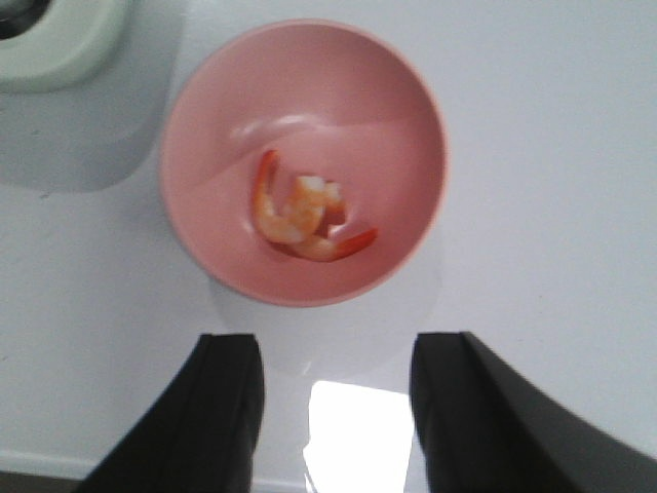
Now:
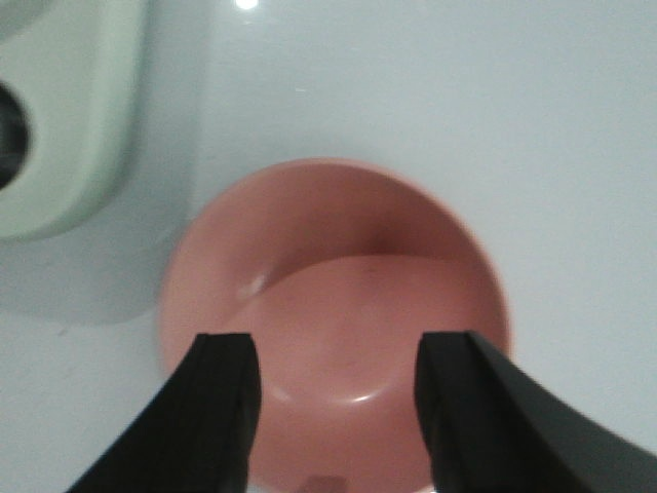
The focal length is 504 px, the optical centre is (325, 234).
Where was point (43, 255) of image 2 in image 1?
[30, 125]
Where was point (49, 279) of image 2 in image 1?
[36, 147]
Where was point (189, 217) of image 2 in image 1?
[171, 94]
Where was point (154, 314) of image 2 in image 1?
[139, 180]
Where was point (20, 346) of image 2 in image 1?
[7, 208]
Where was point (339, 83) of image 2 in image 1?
out of view
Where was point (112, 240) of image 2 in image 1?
[98, 113]
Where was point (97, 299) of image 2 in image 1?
[83, 166]
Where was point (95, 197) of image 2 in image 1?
[94, 51]
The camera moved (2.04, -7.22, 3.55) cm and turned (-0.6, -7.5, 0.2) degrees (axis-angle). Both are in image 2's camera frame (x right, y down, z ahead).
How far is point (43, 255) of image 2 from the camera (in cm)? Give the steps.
Match in image 1: (30, 125)
Lens distortion: small
Without the rotation = (30, 125) rotated by (0.6, 7.5, -0.2) degrees = (112, 127)
Parallax in y = 127 − 255 = -128 px
Pixels from centre = 127 − 234 = -107 px
Depth = (focal length × move down − pixels from centre × move ahead) / parallax = (504 × (-7.22) − (-107) × 3.55) / (-128) = (-3638.88 − (-379.85)) / (-128) = -3259.03 / (-128) = 25.5 cm
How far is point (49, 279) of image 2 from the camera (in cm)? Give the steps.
Match in image 1: (36, 147)
Lens distortion: small
Without the rotation = (36, 147) rotated by (0.6, 7.5, -0.2) degrees = (117, 148)
Parallax in y = 148 − 279 = -131 px
Pixels from centre = 148 − 234 = -86 px
Depth = (focal length × move down − pixels from centre × move ahead) / parallax = (504 × (-7.22) − (-86) × 3.55) / (-131) = (-3638.88 − (-305.3)) / (-131) = -3333.58 / (-131) = 25.4 cm
